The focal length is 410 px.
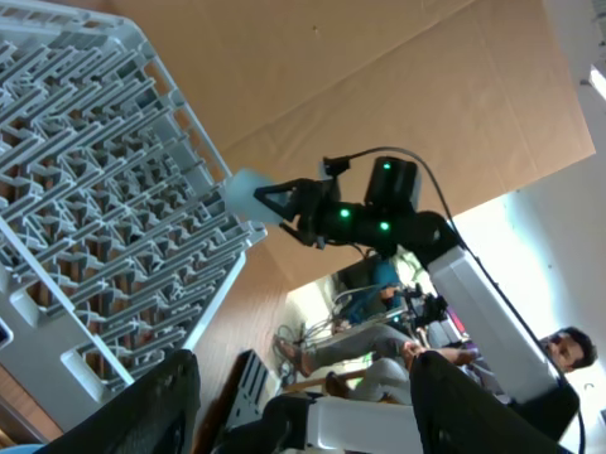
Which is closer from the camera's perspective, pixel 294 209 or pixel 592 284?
pixel 294 209

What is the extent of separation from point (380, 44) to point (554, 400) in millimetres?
718

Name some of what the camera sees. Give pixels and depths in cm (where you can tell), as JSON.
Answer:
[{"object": "dark-haired person", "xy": [564, 347]}, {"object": "large plain brown board", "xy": [407, 88], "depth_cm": 87.9}]

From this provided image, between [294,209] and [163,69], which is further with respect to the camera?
[163,69]

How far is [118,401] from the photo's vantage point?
6.8cm

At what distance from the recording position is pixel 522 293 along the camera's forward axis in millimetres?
3706

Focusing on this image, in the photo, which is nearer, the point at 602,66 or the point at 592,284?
the point at 602,66

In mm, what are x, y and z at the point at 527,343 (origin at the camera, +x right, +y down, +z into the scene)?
(250, 130, 450)

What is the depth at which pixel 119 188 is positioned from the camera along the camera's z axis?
62.8 cm

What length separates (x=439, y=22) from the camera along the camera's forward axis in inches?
32.34

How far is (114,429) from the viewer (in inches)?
2.34

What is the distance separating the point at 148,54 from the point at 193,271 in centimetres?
41.1

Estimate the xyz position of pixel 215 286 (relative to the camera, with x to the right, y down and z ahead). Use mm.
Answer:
(-158, 108, 741)

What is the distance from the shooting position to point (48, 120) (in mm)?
554

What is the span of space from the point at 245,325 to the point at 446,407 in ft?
2.509

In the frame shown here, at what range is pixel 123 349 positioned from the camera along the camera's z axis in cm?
49.6

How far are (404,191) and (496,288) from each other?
6.56 inches

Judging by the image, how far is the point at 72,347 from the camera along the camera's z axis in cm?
37.8
